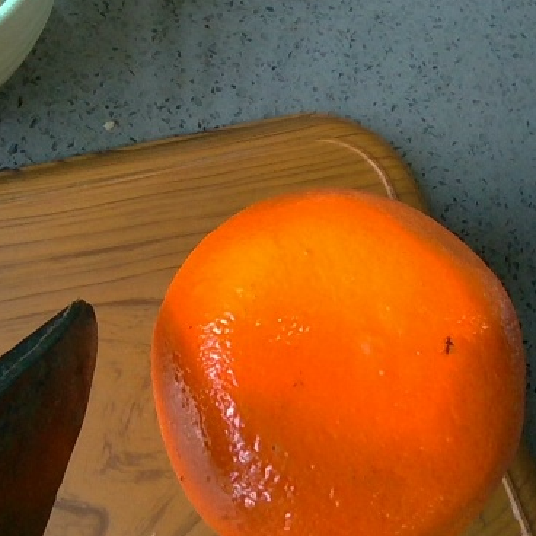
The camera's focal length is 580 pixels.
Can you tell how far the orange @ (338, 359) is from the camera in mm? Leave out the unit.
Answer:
91
